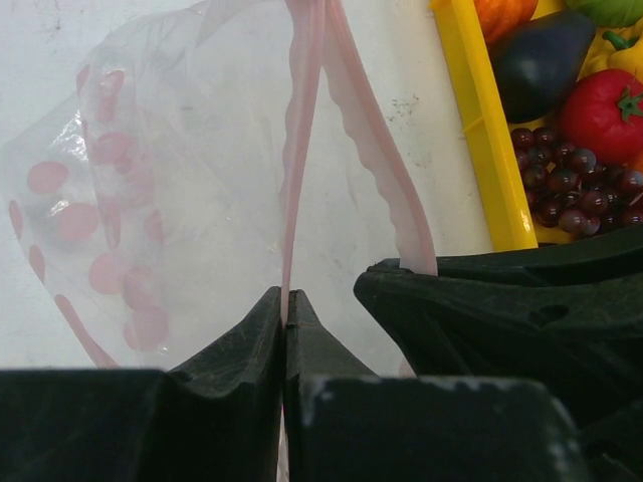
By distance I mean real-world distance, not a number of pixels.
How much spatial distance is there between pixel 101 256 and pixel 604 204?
39.7 cm

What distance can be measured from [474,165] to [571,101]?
0.302ft

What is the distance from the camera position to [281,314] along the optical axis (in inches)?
4.50

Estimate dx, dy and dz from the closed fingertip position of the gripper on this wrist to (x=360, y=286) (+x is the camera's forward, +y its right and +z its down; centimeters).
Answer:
(1.7, 2.6, -0.1)

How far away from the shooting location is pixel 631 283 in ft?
0.31

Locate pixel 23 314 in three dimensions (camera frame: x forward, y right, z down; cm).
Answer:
(31.3, -22.4, 5.5)

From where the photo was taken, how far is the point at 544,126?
1.290 feet

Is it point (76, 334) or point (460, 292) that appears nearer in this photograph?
point (460, 292)

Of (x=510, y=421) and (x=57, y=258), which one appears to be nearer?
(x=510, y=421)

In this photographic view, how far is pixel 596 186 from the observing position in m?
0.38

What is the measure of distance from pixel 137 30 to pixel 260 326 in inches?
14.00

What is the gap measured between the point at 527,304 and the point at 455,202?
0.980 feet

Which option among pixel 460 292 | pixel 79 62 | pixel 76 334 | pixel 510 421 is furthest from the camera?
pixel 79 62

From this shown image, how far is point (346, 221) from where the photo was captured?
374mm

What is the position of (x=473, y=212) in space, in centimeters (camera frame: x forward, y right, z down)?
(39.9, 13.7, -2.6)

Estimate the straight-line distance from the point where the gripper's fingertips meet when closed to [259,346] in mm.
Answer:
58

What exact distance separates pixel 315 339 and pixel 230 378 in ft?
0.09

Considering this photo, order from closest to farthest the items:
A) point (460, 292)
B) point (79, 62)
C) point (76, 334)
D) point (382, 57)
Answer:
1. point (460, 292)
2. point (76, 334)
3. point (79, 62)
4. point (382, 57)

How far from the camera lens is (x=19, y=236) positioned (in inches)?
12.61

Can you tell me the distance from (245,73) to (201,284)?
18.4 cm

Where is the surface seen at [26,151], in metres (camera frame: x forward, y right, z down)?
(0.330, -0.232, -0.071)

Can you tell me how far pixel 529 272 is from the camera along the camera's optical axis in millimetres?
130

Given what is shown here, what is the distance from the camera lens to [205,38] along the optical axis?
1.220ft

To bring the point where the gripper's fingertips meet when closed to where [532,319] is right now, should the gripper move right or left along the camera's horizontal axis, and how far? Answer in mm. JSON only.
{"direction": "right", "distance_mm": 62}

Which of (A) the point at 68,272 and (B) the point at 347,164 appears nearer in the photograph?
(A) the point at 68,272

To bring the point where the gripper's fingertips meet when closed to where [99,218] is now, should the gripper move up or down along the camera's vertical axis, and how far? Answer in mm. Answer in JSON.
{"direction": "up", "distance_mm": 37}

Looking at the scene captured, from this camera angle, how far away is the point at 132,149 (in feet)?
1.14
